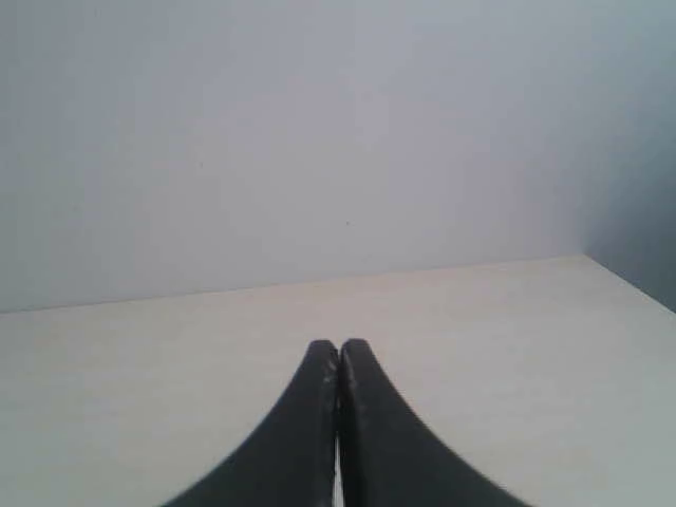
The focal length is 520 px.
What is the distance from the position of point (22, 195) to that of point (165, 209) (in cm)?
16.0

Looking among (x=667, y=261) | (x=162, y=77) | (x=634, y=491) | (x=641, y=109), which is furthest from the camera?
(x=667, y=261)

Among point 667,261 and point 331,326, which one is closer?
point 331,326

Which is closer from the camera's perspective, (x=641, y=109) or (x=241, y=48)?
(x=241, y=48)

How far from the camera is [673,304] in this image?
81.3 cm

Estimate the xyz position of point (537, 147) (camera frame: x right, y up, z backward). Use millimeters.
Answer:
(255, 109, -666)

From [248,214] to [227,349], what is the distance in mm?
176

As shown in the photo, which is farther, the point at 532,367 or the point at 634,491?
the point at 532,367

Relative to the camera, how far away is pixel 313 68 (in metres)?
0.588

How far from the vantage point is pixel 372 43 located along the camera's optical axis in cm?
58.3

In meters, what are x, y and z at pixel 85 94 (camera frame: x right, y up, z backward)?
(-0.275, 0.152, -0.575)

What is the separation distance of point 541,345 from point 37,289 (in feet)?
2.010

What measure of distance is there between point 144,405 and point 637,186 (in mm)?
667

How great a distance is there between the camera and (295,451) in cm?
7.4

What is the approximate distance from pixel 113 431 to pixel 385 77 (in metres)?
0.454

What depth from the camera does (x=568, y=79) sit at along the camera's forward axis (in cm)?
63.0

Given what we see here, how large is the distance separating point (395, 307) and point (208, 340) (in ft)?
0.737

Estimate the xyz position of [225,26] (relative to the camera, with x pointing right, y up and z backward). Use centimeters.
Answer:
(-11.8, 22.0, -55.9)

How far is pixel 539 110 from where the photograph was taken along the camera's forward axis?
0.644 metres

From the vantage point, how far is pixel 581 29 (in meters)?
0.604

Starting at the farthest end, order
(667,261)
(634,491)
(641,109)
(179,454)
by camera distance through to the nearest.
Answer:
(667,261) → (641,109) → (179,454) → (634,491)

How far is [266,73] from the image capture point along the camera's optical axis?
1.920 ft

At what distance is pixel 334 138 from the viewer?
63.0cm
